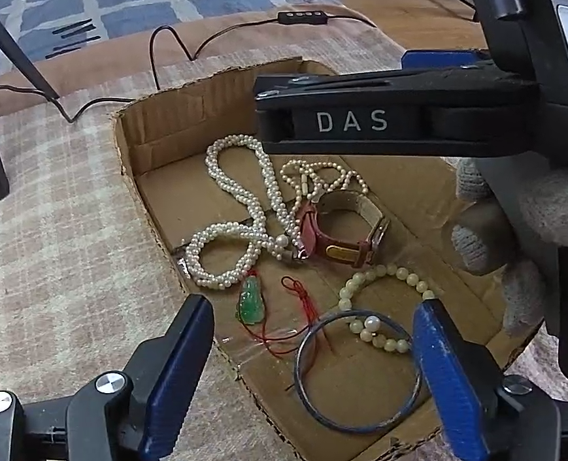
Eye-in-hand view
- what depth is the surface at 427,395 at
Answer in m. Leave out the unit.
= 0.204
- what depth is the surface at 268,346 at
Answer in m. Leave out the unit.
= 0.220
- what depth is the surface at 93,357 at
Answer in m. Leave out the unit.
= 0.210
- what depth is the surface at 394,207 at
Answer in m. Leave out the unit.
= 0.288
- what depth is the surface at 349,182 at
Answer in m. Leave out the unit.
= 0.297
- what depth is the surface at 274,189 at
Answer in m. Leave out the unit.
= 0.280
